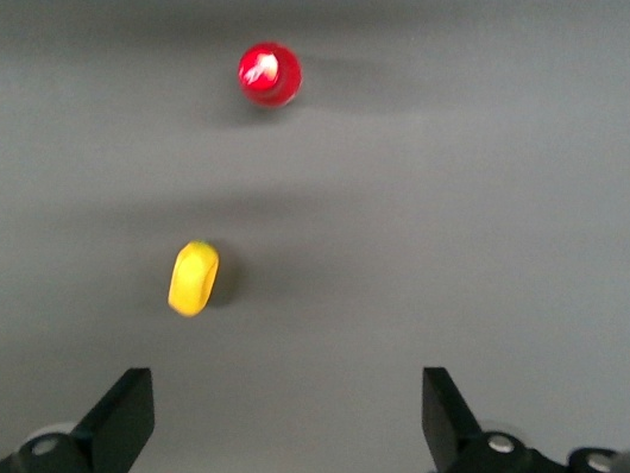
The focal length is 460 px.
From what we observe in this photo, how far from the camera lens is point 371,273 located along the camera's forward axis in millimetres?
529

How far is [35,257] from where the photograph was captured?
51.4 centimetres

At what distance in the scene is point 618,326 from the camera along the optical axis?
0.56 meters

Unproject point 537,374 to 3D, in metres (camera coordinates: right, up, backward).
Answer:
(0.276, -0.172, -0.573)

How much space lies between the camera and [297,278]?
0.53 meters

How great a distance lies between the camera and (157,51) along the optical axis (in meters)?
0.45

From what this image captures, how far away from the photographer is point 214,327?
544mm

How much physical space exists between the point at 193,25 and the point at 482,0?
28.9 centimetres

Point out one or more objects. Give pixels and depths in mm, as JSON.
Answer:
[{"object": "bottle", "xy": [270, 74], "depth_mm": 342}]

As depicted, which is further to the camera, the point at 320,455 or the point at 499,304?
the point at 320,455

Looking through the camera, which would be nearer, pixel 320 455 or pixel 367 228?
pixel 367 228

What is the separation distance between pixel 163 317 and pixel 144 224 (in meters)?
0.12

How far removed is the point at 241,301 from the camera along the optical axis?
53.5 centimetres

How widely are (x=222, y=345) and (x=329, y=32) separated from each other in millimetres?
371

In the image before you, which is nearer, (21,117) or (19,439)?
(21,117)

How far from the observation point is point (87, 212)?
1.641 feet

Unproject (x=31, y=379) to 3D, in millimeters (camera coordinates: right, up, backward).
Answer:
(-347, -175, -559)

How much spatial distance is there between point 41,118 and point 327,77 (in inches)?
11.92
